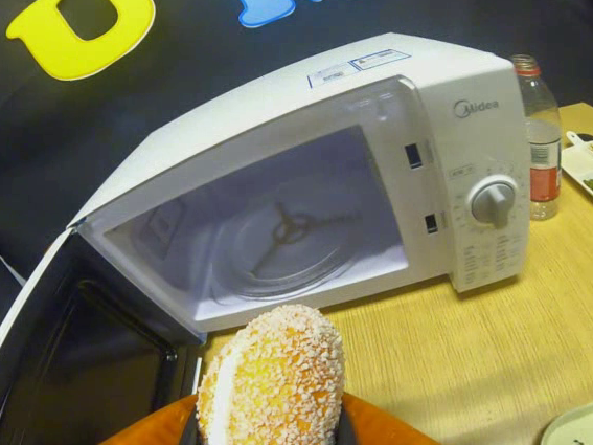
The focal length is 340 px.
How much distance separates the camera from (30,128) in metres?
0.525

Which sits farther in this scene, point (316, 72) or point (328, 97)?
point (316, 72)

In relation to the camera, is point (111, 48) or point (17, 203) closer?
point (111, 48)

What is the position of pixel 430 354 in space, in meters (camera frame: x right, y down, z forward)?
(0.131, 0.137, 0.279)

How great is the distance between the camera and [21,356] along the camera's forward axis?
0.162m

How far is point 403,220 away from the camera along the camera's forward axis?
0.297 meters

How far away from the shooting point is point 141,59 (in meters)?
0.507

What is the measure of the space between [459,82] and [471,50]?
0.239ft

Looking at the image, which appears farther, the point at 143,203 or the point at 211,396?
the point at 143,203

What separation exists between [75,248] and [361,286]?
0.300 meters

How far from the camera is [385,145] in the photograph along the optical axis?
0.805ft

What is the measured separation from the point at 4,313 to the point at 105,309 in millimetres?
842

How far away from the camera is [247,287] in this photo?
16.02 inches

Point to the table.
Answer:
(587,315)

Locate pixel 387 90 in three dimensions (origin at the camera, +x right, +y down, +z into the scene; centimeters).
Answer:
(6.5, -10.6, 21.3)

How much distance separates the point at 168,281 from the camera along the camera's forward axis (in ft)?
1.233

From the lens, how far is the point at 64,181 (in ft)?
2.018

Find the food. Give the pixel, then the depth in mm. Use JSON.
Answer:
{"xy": [272, 410], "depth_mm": 93}

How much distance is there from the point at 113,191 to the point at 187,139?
0.095 m
